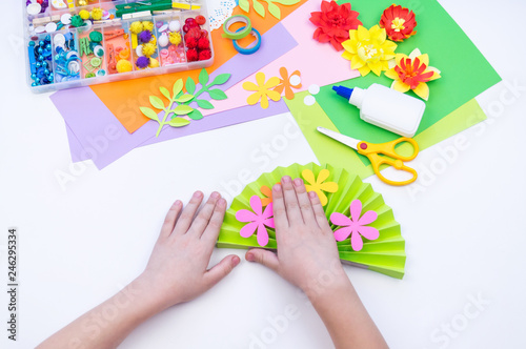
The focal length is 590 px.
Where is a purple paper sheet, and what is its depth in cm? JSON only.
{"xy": [118, 141], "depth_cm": 72.3}
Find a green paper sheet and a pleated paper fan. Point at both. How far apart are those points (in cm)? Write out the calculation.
Green paper sheet: pixel (352, 157), depth ≈ 70.9 cm
Pleated paper fan: pixel (338, 203), depth ≈ 67.5 cm
Gap across the image ≈ 5.8 cm
Depth gap = 70.9 - 67.5 = 3.4 cm
Distance = sqrt(gap across the image^2 + depth gap^2) = sqrt(5.8^2 + 3.4^2) = 6.7 cm
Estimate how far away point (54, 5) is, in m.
0.76
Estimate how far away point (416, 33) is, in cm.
75.9
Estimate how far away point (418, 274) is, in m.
0.66
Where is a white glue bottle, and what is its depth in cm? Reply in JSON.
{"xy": [386, 107], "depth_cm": 70.2}
